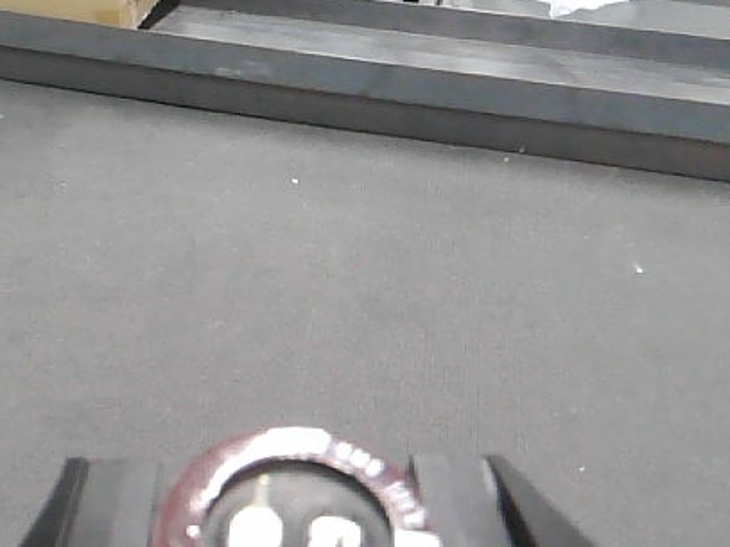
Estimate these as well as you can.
Question: Seen from the camera, which is farther off, the spot at pixel 402,153 or the capacitor located at 295,544?
Answer: the spot at pixel 402,153

Question: Tell me the distance from the viewpoint to the spot at pixel 598,128.
Answer: 87.6 centimeters

Question: Of the spot at pixel 115,79 and the spot at pixel 632,368, which has the smaller depth?
Answer: the spot at pixel 632,368

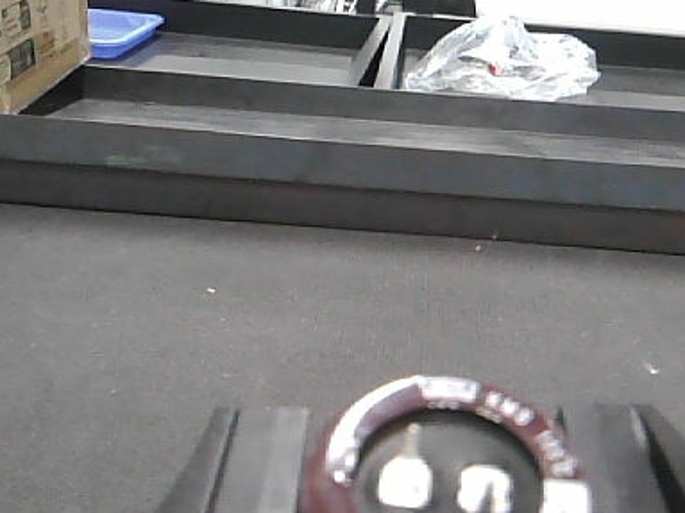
Question: Seen from the camera, which is farther off, the raised dark rail located at 433,168 or the dark mat located at 131,349?
Answer: the raised dark rail

Question: Tell me the distance from the viewpoint to the spot at pixel 136,47.
Answer: 162.0 centimeters

Question: Of the crumpled plastic bag located at 501,58 and the cylindrical capacitor located at 448,496, which has the smaller depth?
Answer: the cylindrical capacitor

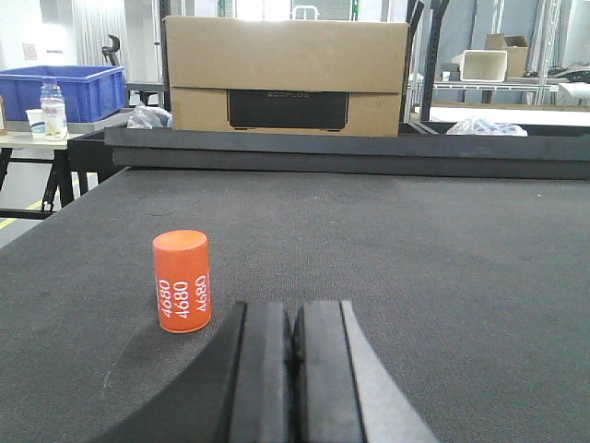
Question: Seen from the camera, which is farther off, the large cardboard box located at 287,77 or the blue bin located at 64,90?
Answer: the blue bin

Question: Tell me the distance from the viewpoint to the spot at pixel 513,133.
Answer: 158.9 centimeters

Question: Of the spot at pixel 502,217 and the spot at pixel 135,317, which has the smaller depth?
Answer: the spot at pixel 135,317

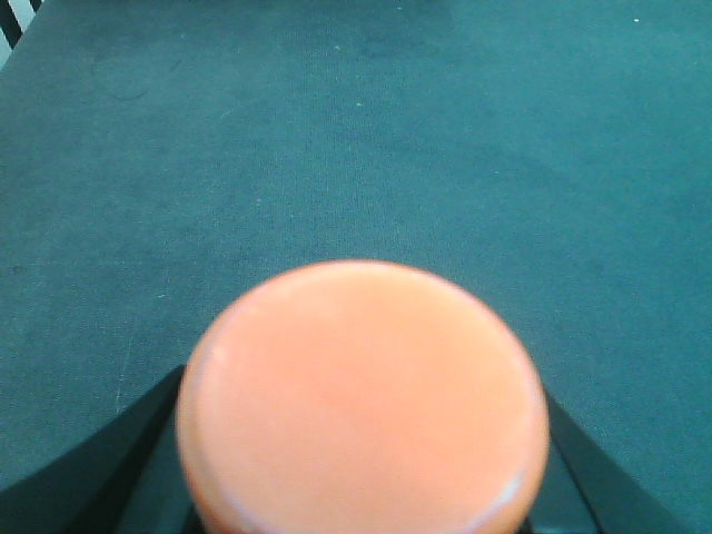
Question: Seen from the camera, which is farther off, the spot at pixel 227,422 or the spot at pixel 534,235?
Answer: the spot at pixel 534,235

Question: Tell me the distance from the viewpoint to the spot at pixel 251,160.
Answer: 55.5 centimeters

Question: Of the spot at pixel 664,278 and the round orange cap located at 363,391, which has the smaller depth?
Answer: the round orange cap located at 363,391

